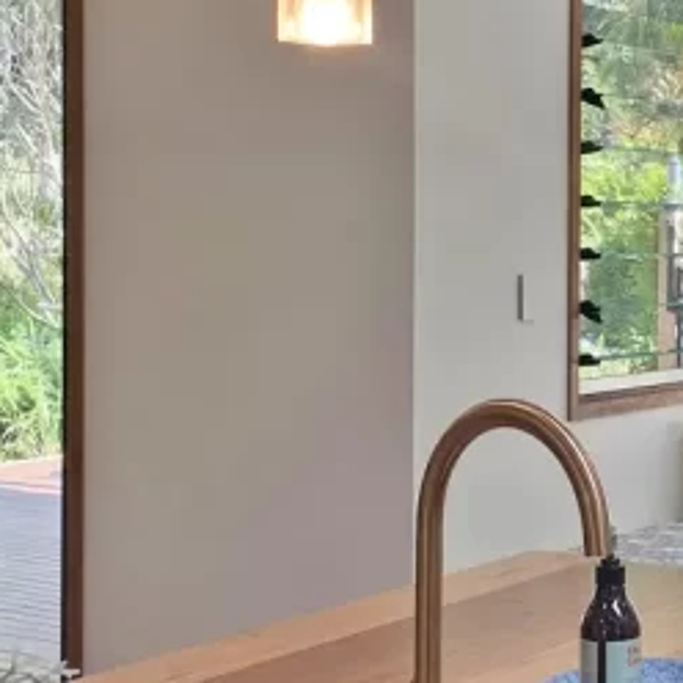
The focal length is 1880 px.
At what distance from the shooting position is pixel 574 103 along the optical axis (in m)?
4.90

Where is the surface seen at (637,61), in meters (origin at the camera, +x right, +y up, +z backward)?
(0.85, 0.81, -5.39)

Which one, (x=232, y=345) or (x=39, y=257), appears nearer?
(x=232, y=345)

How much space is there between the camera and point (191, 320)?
190 inches

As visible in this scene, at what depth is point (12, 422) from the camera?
1197 centimetres

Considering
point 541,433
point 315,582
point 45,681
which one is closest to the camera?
point 45,681

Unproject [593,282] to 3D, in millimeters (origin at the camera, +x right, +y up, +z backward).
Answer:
(699, 165, -5183)

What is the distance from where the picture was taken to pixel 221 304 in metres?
4.75

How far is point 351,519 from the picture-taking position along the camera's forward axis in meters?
4.49

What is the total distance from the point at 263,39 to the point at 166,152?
0.42 m

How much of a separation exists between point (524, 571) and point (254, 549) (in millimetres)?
1932

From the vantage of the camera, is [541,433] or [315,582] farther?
[315,582]

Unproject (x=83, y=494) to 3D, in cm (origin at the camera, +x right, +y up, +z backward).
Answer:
(-68, -40, -502)

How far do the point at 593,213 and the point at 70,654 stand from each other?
1.86m

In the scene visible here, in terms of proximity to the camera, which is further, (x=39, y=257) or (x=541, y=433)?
(x=39, y=257)

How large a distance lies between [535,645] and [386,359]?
2135 mm

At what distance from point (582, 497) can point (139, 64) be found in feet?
11.7

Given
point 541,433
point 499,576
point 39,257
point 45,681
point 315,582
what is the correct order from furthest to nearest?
point 39,257 → point 315,582 → point 499,576 → point 541,433 → point 45,681

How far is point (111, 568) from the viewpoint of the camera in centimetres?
499

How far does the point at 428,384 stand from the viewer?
14.5 feet

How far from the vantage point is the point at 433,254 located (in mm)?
4425

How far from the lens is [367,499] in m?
4.46

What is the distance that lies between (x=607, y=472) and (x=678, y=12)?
57.1 inches
